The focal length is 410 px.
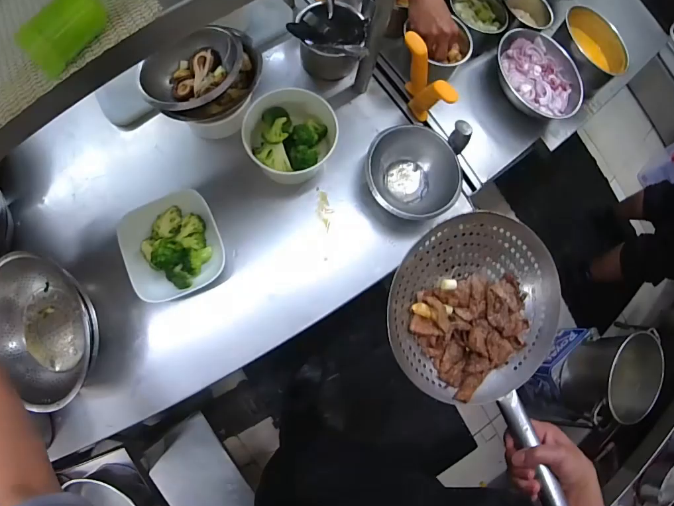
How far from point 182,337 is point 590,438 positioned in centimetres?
161.3

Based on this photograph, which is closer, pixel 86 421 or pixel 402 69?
pixel 86 421

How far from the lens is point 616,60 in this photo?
663mm

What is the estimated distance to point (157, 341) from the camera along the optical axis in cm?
59.2

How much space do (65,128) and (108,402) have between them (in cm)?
49.5

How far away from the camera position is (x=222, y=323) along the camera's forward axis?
0.60m

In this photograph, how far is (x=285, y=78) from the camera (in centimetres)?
65.0

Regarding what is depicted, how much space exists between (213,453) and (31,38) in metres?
1.22

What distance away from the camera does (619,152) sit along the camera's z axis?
1.74 m

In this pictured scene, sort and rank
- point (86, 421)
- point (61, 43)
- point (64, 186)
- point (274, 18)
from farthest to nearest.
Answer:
point (274, 18)
point (64, 186)
point (86, 421)
point (61, 43)

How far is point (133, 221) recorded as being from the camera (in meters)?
0.56

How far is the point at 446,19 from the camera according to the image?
55.0cm

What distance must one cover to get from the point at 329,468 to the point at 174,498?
540 mm

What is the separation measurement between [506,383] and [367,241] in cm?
29.9

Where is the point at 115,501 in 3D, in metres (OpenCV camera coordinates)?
(-0.386, 0.488, 0.582)

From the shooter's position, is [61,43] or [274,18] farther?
[274,18]

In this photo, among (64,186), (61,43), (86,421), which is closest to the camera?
(61,43)

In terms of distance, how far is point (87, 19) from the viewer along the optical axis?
0.18 meters

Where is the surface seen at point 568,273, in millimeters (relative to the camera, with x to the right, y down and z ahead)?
(1006, 119, 1567)

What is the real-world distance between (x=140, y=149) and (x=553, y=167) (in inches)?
68.63

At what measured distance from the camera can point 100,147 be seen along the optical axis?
60.8 centimetres

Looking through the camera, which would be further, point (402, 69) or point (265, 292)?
point (402, 69)

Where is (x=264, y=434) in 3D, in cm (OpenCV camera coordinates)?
(-23.6, 65.9, 135.2)
